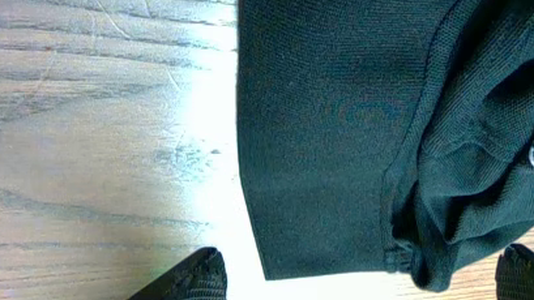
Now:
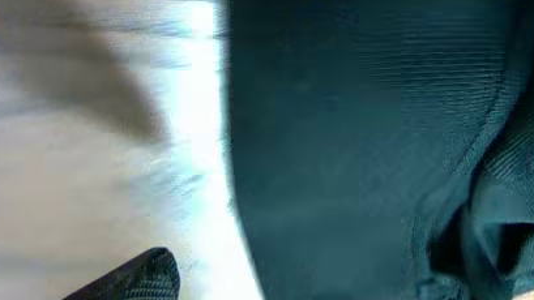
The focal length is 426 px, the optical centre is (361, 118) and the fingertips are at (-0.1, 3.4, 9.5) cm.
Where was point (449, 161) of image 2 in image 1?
[395, 142]
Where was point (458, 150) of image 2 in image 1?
[401, 134]
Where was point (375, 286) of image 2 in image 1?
[350, 251]
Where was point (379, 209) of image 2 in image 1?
[352, 184]
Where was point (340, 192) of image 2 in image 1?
[320, 166]
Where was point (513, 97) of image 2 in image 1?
[435, 95]
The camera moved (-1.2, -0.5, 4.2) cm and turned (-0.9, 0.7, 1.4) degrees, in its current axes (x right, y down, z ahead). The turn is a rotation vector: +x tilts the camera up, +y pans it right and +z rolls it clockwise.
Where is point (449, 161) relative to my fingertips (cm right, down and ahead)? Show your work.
Same point in image 1: (395, 142)
Lens distortion: small
Without the rotation = (395, 142) rotated by (0.9, -0.7, -1.4) degrees = (390, 135)
Shift in x = 390 − 449 = -59 px
Pixels from centre = 390 − 361 = 29 px
Depth = (focal length × move right − pixels from centre × move ahead) / shift = (426 × (-1.2) − 29 × 4.2) / (-59) = (-511.2 − 121.8) / (-59) = -633 / (-59) = 10.7 cm
Right of the camera = (x − centre x) × depth / focal length = (449 − 361) × 10.7 / 426 = 2.2 cm
Down from the camera = (y − centre y) × depth / focal length = (161 − 118) × 10.7 / 426 = 1.1 cm
From the fingertips = (right, down, depth) − fingertips = (2.2, 1.1, 10.7) − (-0.1, 3.4, 9.5) = (2.3, -2.3, 1.2) cm
Between the fingers? no
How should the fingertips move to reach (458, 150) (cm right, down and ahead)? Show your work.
Same point in image 1: (401, 134)
Lens distortion: small
Without the rotation = (401, 134) rotated by (0.9, -0.7, -1.4) degrees = (396, 126)
Shift in x = 396 − 458 = -62 px
Pixels from centre = 396 − 361 = 35 px
Depth = (focal length × move right − pixels from centre × move ahead) / shift = (426 × (-1.2) − 35 × 4.2) / (-62) = (-511.2 − 147) / (-62) = -658.2 / (-62) = 10.6 cm
Right of the camera = (x − centre x) × depth / focal length = (458 − 361) × 10.6 / 426 = 2.4 cm
Down from the camera = (y − centre y) × depth / focal length = (150 − 118) × 10.6 / 426 = 0.8 cm
From the fingertips = (right, down, depth) − fingertips = (2.4, 0.8, 10.6) − (-0.1, 3.4, 9.5) = (2.5, -2.6, 1.1) cm
Between the fingers? no
